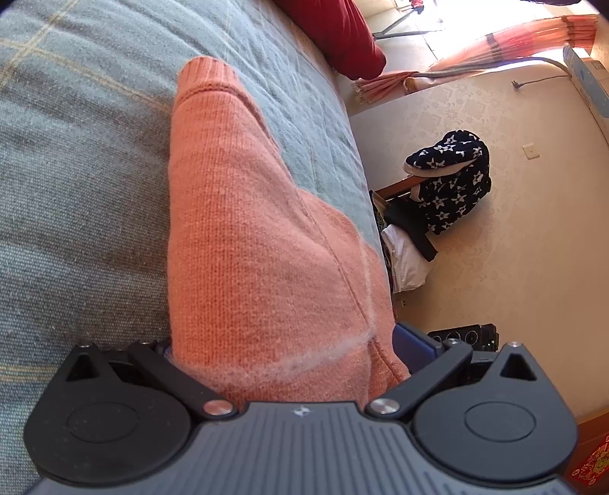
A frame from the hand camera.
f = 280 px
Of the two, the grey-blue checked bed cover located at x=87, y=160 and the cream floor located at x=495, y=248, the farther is the cream floor.
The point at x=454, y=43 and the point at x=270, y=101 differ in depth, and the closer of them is the point at x=270, y=101.
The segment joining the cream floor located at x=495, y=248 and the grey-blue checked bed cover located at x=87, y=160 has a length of 152.9 cm.
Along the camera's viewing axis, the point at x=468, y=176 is 97.8 cm out.
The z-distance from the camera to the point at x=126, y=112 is 11.9 cm.
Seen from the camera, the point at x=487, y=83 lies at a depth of 122.3 cm.
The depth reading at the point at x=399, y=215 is 109.5 cm.
